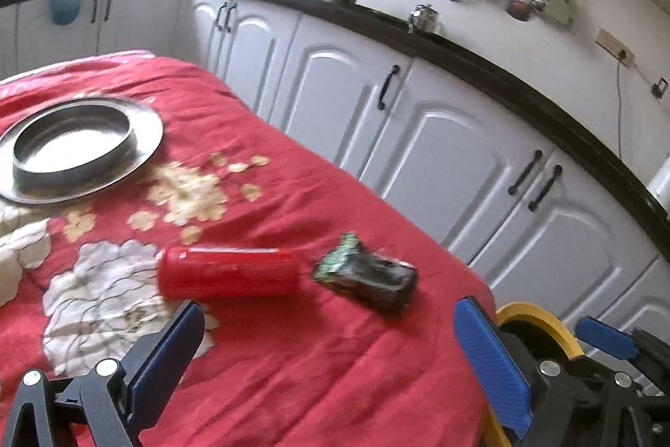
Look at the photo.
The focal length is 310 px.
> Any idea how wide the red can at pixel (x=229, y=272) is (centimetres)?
3.3
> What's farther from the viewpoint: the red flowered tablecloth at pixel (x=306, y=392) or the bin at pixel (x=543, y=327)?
bin
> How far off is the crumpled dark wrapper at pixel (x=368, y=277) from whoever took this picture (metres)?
0.221
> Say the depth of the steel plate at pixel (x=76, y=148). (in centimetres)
22.7
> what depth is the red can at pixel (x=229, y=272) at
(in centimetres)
17.8
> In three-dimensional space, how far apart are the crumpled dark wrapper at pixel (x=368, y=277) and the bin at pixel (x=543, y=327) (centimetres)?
36.1
